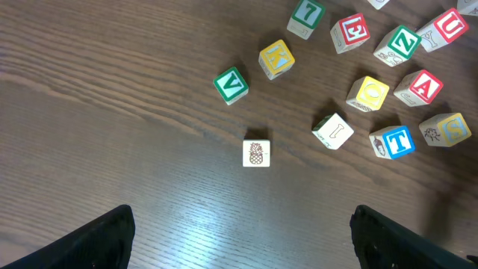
**In 'from the camera, the yellow block at (374, 90) is on the ___ of the pineapple block at (256, 148)', which option is correct, left or right?**
right

**Reading the image from right to left, which do you come to first, the yellow-topped cube at (276, 58) or the yellow block at (374, 90)?**
the yellow block

